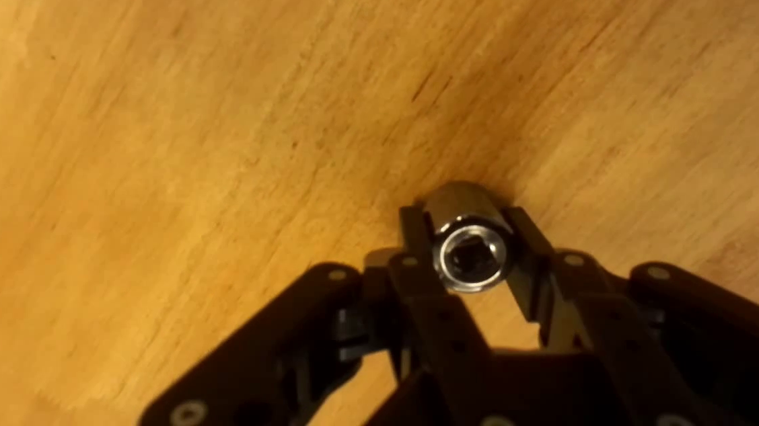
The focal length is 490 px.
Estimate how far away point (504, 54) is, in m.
0.15
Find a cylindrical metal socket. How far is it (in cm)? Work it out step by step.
Pixel: (470, 225)
Endpoints: (460, 181), (479, 290)
Span in the image = sqrt((479 - 460)^2 + (290 - 181)^2) = 111 px
Actual span ≈ 3.6 cm
Depth = focal length * actual span / span in the image = 490 * 3.6 / 111 = 15.9 cm
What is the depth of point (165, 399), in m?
0.08
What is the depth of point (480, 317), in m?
0.19
